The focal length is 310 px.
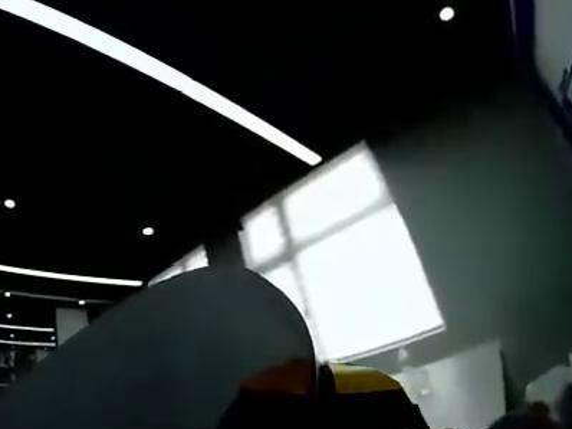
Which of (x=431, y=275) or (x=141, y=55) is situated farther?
(x=431, y=275)

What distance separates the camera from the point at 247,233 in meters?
3.461

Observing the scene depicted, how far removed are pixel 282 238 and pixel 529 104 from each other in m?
2.692

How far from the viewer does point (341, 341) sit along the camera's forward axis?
8.228 feet

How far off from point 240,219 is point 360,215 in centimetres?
150.9

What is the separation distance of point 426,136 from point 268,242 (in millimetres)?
1918

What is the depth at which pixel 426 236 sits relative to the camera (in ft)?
7.310

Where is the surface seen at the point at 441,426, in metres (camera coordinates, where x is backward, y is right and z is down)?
(-0.661, 0.457, 0.648)

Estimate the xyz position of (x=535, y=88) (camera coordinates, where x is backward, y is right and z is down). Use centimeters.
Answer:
(-167.3, 198.9, -105.3)

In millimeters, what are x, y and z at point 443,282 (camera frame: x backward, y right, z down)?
(-2066, 1202, 526)

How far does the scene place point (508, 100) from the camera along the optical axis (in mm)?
1890

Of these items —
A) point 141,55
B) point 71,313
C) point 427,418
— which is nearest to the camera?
point 427,418

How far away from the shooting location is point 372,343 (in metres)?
2.328

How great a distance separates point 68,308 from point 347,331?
4.934 metres

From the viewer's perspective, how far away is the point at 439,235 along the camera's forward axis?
7.085 ft

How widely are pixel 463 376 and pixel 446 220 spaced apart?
4.484ft

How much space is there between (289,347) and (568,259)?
94.89 inches

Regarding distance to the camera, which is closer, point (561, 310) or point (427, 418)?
point (427, 418)

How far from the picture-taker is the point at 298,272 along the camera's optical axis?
2939 millimetres

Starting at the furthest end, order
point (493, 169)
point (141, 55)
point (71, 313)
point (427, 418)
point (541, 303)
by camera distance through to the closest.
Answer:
point (71, 313) → point (493, 169) → point (541, 303) → point (141, 55) → point (427, 418)

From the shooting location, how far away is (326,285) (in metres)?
2.711

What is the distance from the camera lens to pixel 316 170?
302.0cm

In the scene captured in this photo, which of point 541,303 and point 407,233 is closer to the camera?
point 541,303
